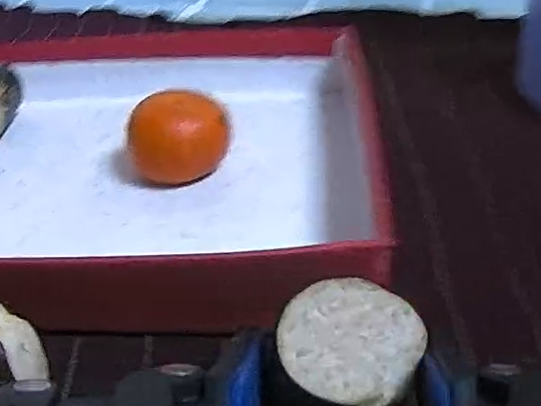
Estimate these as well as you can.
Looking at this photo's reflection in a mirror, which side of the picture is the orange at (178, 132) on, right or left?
right
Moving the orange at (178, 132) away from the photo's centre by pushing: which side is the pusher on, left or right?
right
